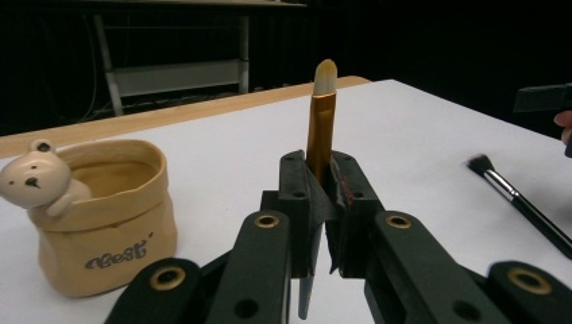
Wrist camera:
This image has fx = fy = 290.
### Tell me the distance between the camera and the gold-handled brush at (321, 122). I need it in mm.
98

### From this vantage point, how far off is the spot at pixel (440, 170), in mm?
359

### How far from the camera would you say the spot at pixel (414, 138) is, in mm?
427

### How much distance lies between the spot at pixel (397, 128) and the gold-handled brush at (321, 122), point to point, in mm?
385

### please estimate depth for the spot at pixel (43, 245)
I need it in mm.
172

